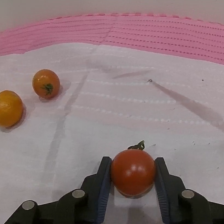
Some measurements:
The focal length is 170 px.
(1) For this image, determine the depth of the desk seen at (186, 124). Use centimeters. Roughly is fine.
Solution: That's 14 centimeters.
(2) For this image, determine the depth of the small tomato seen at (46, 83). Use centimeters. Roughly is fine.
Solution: That's 15 centimeters.
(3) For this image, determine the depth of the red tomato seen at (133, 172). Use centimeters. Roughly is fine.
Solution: That's 10 centimeters.
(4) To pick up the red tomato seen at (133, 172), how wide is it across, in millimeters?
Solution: Around 30 millimeters across.
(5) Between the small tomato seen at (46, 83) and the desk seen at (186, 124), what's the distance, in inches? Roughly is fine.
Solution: They're about 5 inches apart.
